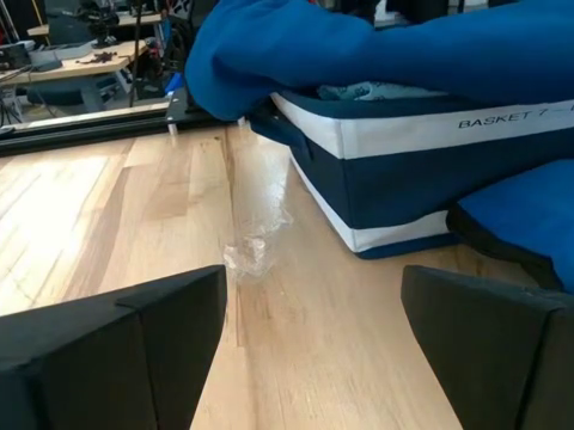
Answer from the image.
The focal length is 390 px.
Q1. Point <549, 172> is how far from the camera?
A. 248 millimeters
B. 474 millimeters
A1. A. 248 millimeters

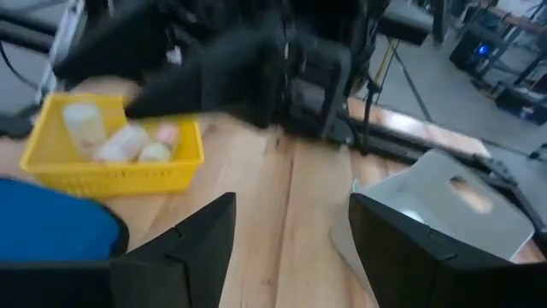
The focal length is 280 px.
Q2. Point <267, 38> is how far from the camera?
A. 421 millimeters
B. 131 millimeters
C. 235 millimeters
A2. B. 131 millimeters

